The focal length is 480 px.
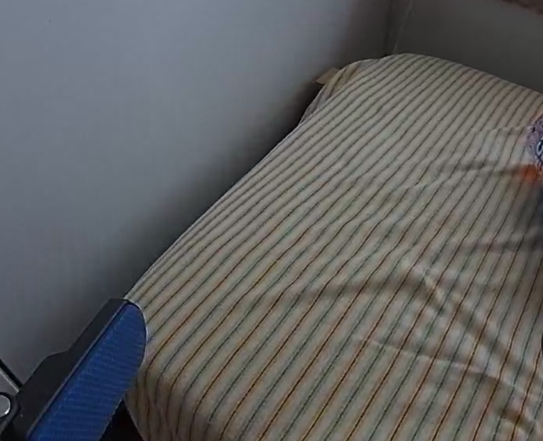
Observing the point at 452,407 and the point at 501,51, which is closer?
the point at 452,407

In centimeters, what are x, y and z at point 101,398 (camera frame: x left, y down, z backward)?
(3.6, 3.7, -9.1)

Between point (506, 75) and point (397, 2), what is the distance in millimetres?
178

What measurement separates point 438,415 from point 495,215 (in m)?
0.160

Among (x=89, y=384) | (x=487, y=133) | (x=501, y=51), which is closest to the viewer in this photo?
(x=89, y=384)

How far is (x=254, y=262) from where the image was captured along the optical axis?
0.290m

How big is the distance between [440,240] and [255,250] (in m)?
0.117

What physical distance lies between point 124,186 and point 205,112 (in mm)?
95

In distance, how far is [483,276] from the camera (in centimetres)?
27.3

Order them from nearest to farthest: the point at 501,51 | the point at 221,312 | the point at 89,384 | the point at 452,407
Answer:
the point at 89,384 → the point at 452,407 → the point at 221,312 → the point at 501,51

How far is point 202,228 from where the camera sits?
319mm

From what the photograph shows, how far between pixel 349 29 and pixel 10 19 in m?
0.412

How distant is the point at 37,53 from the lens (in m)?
0.236

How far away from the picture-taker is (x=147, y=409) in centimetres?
24.8

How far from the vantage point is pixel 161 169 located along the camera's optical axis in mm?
372

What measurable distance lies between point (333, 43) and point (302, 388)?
1.331ft

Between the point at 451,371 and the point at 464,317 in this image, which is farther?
the point at 464,317

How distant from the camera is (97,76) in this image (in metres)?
0.280

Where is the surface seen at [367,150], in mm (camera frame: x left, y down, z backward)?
(-75, -55, -370)

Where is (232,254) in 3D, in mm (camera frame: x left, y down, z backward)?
(24, 21, -296)

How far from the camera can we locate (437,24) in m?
0.572

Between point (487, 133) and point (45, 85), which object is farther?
point (487, 133)

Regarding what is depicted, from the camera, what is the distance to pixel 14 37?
0.718 feet
